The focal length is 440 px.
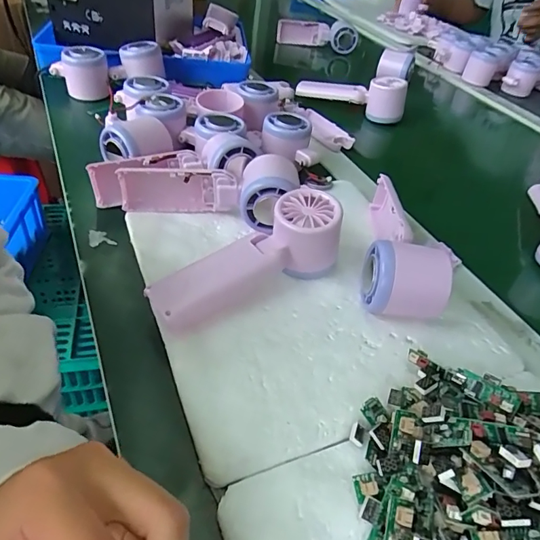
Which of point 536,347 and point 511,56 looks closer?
point 536,347

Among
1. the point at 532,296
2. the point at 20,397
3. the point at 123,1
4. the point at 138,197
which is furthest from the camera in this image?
the point at 123,1

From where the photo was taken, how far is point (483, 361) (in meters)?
0.329

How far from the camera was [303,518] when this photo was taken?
0.236 m

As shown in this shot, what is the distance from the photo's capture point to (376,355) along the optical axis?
0.321 metres

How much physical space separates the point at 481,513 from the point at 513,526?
0.013m

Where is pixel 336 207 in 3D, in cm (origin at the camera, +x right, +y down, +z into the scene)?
(5.3, -4.9, 34.8)

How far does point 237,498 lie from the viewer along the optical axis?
0.794ft

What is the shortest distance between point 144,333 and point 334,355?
45.9cm

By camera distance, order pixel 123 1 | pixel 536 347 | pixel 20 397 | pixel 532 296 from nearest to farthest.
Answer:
pixel 20 397 → pixel 536 347 → pixel 532 296 → pixel 123 1

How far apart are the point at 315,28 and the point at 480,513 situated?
2.947ft

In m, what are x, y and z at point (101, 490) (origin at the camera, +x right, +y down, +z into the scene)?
(-0.071, 0.092, 0.185)

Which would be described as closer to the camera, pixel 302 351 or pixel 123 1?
pixel 302 351

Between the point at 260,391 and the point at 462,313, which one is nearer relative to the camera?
the point at 260,391

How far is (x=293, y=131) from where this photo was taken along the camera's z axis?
489 mm

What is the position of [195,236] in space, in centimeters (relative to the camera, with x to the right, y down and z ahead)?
(-6.7, -3.0, 40.0)

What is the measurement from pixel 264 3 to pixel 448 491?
5.082 ft

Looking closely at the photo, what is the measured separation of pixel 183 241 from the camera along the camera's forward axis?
0.393 m

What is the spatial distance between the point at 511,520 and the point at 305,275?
0.703 ft

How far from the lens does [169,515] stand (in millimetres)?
180

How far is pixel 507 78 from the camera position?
825mm

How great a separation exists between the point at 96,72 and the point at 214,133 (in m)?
0.233

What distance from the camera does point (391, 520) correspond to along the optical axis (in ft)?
0.729
